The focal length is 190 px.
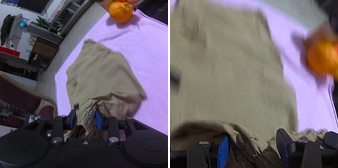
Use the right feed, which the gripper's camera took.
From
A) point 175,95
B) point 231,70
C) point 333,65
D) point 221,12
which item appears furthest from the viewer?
point 333,65

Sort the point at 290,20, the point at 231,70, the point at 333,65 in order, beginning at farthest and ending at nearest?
the point at 290,20 > the point at 333,65 > the point at 231,70

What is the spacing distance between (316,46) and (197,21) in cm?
34.2

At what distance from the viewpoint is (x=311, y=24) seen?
1780mm

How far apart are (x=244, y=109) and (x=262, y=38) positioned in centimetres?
20.9

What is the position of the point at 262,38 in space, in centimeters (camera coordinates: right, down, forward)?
(2.1, -11.2, 45.0)

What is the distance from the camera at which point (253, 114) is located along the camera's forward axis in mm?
324

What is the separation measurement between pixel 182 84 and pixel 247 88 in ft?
0.393

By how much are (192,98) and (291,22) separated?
48.4 centimetres

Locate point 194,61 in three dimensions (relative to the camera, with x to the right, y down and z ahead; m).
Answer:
(-0.101, -0.039, 0.309)

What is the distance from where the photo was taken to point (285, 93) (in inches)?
15.61

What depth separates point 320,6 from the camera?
7.148 ft

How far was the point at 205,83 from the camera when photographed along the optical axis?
11.80 inches

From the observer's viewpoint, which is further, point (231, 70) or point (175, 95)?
point (231, 70)

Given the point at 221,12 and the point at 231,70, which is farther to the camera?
the point at 221,12

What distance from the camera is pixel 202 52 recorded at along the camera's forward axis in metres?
0.327

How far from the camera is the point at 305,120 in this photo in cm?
42.5

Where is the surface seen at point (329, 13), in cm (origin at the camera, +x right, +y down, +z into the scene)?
(98.9, -94.0, 222.0)

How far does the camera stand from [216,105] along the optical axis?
0.962 ft

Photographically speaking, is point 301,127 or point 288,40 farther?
point 288,40

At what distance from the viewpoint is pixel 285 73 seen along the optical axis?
0.466 m

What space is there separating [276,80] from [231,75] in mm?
111

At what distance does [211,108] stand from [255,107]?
8.5 centimetres
